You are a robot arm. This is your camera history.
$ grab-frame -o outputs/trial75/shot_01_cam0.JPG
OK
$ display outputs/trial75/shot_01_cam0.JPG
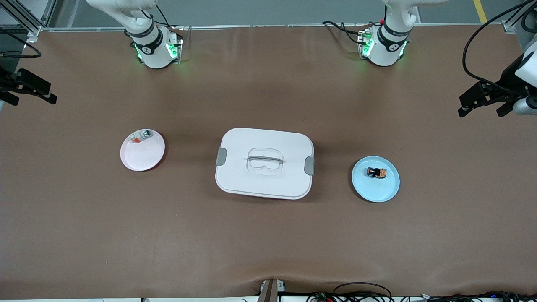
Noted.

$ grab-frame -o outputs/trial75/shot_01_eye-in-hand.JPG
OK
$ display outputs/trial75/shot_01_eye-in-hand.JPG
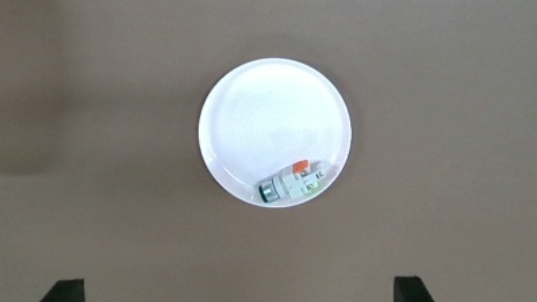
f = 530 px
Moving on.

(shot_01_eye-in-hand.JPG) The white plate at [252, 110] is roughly 18.5 cm across.
